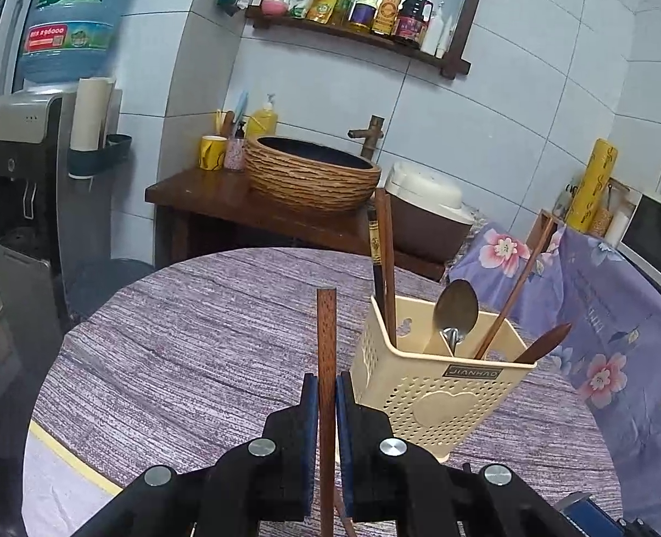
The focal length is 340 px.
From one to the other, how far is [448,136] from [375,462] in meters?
1.211

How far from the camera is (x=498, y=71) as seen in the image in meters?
0.948

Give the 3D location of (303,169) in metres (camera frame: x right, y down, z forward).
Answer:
(-0.062, -0.229, 0.756)

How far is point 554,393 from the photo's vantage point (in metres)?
0.444

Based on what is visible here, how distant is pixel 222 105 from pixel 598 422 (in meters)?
1.480

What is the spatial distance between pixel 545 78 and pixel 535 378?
111.8 cm

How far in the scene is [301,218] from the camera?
2.655 ft

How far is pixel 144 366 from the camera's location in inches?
12.14

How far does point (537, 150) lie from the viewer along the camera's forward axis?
1.057 meters

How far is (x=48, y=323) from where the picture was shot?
703 millimetres

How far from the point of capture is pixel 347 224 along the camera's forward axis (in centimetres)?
84.8

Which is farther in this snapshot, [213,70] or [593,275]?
[213,70]

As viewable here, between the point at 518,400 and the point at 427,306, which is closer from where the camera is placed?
the point at 427,306

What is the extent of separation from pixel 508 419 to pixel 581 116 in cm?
126.0

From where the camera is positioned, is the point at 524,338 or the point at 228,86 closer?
the point at 524,338

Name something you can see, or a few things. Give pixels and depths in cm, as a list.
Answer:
- brown chopstick [325,346]: 11.7 cm

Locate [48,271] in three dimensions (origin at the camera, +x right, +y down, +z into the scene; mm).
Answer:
(-710, -12, 628)

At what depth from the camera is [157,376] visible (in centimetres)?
30.5
